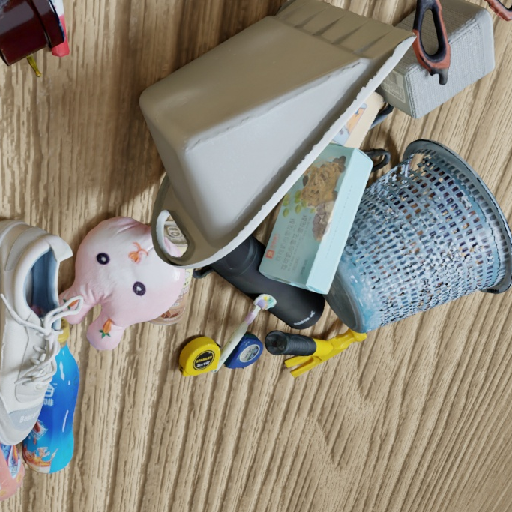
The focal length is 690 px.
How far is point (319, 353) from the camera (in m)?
0.97
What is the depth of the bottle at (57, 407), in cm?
82.4
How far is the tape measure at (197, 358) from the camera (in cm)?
95.5
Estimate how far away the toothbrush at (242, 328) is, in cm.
93.7
